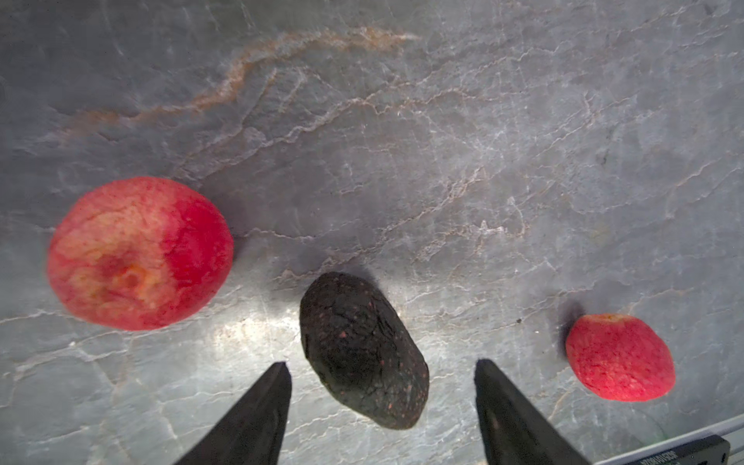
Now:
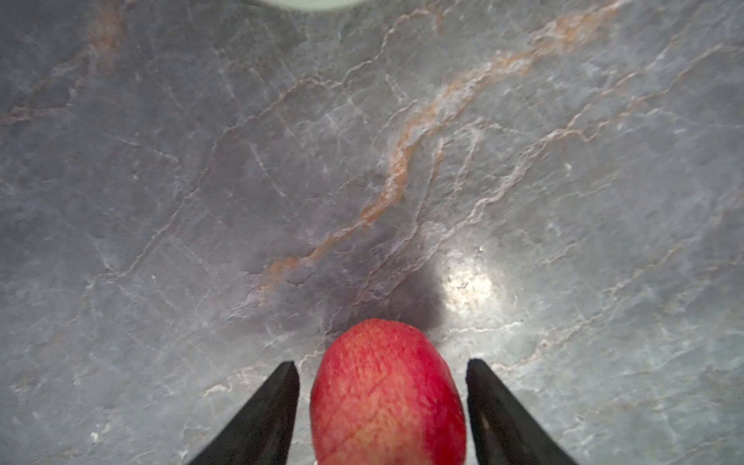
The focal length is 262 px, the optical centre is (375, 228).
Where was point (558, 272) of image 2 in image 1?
[346, 204]
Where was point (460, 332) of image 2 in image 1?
[261, 232]
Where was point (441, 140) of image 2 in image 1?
[275, 69]
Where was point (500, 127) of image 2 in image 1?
[320, 79]
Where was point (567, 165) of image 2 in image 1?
[363, 125]
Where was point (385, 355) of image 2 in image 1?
[159, 185]
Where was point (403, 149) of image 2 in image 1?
[244, 63]
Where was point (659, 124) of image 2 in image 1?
[421, 121]
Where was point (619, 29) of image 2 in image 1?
[403, 52]
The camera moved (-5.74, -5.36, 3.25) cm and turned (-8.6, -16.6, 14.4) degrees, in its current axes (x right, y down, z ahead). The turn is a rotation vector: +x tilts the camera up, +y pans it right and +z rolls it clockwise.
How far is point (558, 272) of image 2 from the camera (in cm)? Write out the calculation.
Match in image 1: (346, 204)
Lens distortion: small
Corrected for the turn = (346, 204) rotated by (8.6, 16.6, -14.4) degrees = (412, 162)
Parallax in x = 412 - 558 = -146 px
Pixels from centre = 412 - 375 = 37 px
Depth = (focal length * move right - pixels from centre * move ahead) / parallax = (262 * (-5.74) - 37 * 3.25) / (-146) = (-1503.88 - 120.25) / (-146) = -1624.13 / (-146) = 11.1 cm
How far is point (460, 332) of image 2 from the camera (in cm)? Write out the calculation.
Match in image 1: (261, 232)
Lens distortion: small
Corrected for the turn = (261, 232) rotated by (8.6, 16.6, -14.4) degrees = (342, 211)
Parallax in y = 211 - 332 = -121 px
Pixels from centre = 211 - 228 = -17 px
Depth = (focal length * move down - pixels from centre * move ahead) / parallax = (262 * (-5.36) - (-17) * 3.25) / (-121) = (-1404.32 - (-55.25)) / (-121) = -1349.07 / (-121) = 11.1 cm
